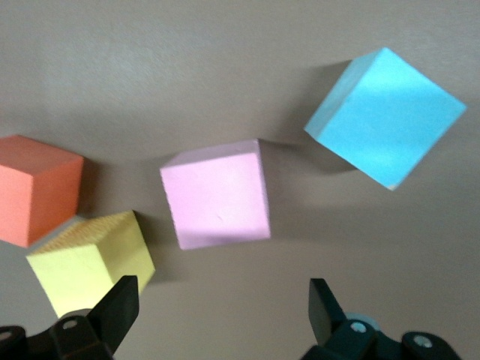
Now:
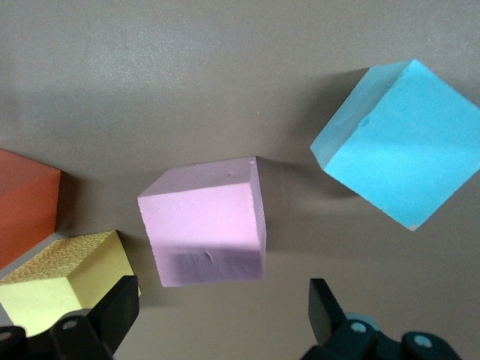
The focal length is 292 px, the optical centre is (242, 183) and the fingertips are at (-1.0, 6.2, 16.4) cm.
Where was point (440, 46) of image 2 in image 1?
[410, 40]
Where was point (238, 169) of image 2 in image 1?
[244, 146]
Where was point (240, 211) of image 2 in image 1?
[248, 177]
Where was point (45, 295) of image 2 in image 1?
[76, 262]
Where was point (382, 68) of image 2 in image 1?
[361, 58]
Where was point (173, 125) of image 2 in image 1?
[185, 113]
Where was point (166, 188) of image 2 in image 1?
[184, 162]
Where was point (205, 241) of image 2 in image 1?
[218, 204]
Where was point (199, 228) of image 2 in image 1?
[213, 193]
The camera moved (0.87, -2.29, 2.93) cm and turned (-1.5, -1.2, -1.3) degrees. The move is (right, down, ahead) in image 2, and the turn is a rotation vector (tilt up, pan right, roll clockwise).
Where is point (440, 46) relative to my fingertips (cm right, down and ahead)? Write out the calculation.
Same point in image 1: (410, 40)
Lens distortion: small
Corrected for the turn = (410, 40) rotated by (1.5, 1.2, 1.3) degrees = (424, 33)
Parallax in x = 424 - 440 = -16 px
Pixels from centre = 424 - 242 = 182 px
Depth = (focal length * move right - pixels from centre * move ahead) / parallax = (292 * 0.87 - 182 * 2.93) / (-16) = (254.04 - 533.26) / (-16) = -279.22 / (-16) = 17.5 cm
Right of the camera: about 12.1 cm
Down from the camera: about -8.3 cm
Offset = (right, down, depth) - fingertips = (12.1, -8.3, 17.5) - (-1.0, 6.2, 16.4) = (13.1, -14.5, 1.1) cm
Between the fingers? no
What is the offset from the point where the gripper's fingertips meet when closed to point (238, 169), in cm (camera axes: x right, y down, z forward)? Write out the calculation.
Same point in image 1: (244, 146)
Lens distortion: small
Corrected for the turn = (244, 146) rotated by (1.5, 1.2, 1.3) degrees = (251, 138)
Parallax in y = 138 - 169 = -31 px
Pixels from centre = 138 - 183 = -45 px
Depth = (focal length * move down - pixels from centre * move ahead) / parallax = (292 * (-2.29) - (-45) * 2.93) / (-31) = (-668.68 - (-131.85)) / (-31) = -536.83 / (-31) = 17.3 cm
Right of the camera = (x - centre x) * depth / focal length = (238 - 242) * 17.3 / 292 = -0.2 cm
Down from the camera = (y - centre y) * depth / focal length = (169 - 183) * 17.3 / 292 = -0.8 cm
Offset = (right, down, depth) - fingertips = (-0.2, -0.8, 17.3) - (-1.0, 6.2, 16.4) = (0.8, -7.0, 0.9) cm
Between the fingers? no
